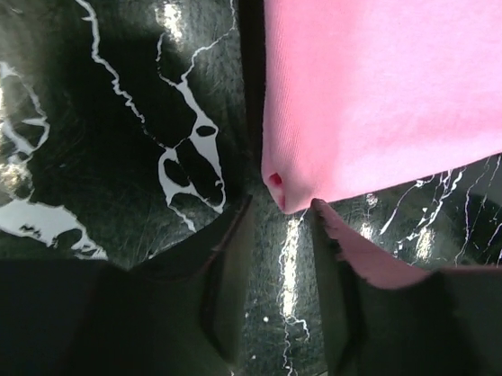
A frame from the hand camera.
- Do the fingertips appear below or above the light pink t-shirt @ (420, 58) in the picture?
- Below.
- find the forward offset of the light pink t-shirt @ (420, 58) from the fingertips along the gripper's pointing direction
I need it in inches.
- Around 1.9 in.
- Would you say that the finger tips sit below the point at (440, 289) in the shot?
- No.
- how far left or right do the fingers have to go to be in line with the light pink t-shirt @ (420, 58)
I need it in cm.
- 5.8 cm right.
